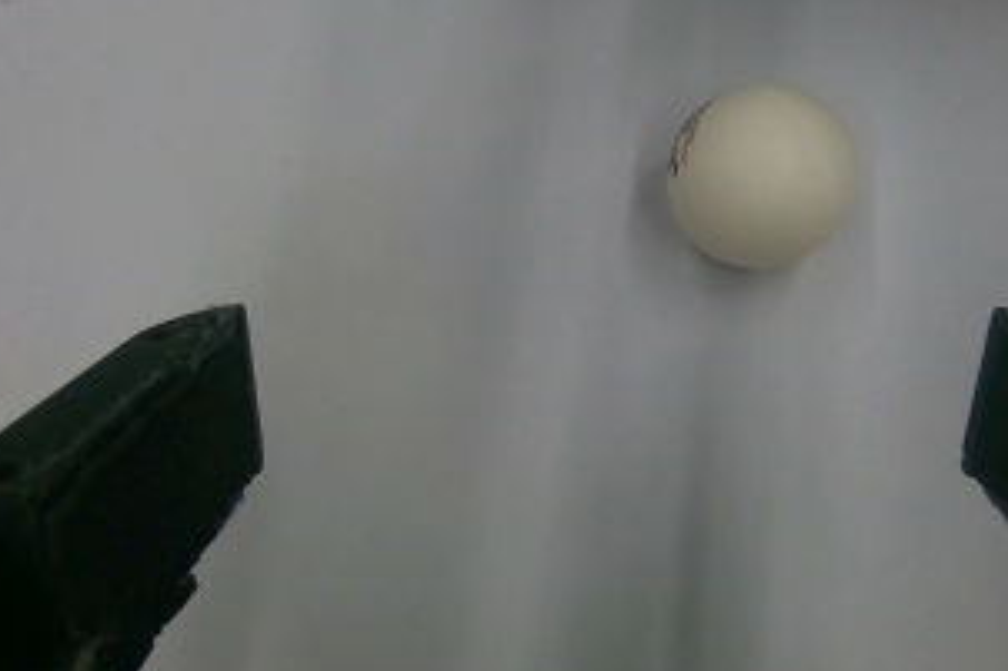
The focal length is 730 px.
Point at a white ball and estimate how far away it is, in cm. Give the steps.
Position in the image: (762, 188)
Opposite edges: (669, 178), (856, 178)
Size in pixels = 856 - 669 = 187 px
Physical size ≈ 3.8 cm
Depth = focal length · physical size / size in pixels = 730 · 3.8 / 187 = 14.8 cm
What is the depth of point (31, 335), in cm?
19.8
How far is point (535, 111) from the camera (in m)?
0.199
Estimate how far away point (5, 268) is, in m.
0.207
